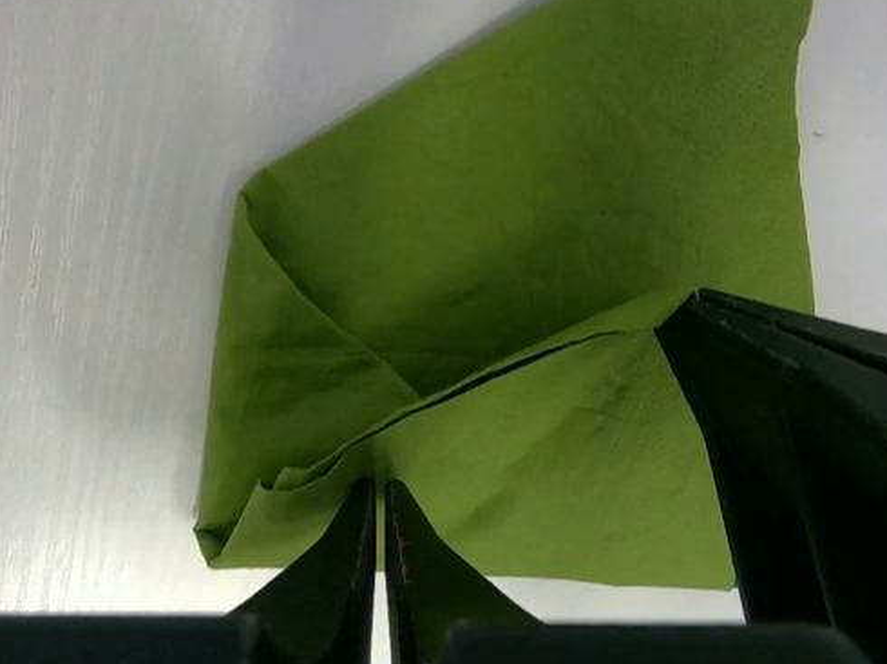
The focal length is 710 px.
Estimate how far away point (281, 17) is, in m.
0.121
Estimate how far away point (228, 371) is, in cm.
14.6
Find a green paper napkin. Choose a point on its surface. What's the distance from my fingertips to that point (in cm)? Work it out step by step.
Where the fingertips would meet: pixel (376, 500), depth ~ 14.9 cm
Green paper napkin: pixel (457, 272), depth ~ 15.4 cm
Ahead = object depth - fingertip depth = 15.4 - 14.9 = 0.5 cm
Right of the fingertips ~ 1.7 cm
Down from the fingertips ~ -4.9 cm
Straight-line distance = sqrt(ahead**2 + right**2 + down**2) = sqrt(0.5**2 + 1.7**2 + (-4.9)**2) = 5.2 cm
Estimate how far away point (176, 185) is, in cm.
12.9
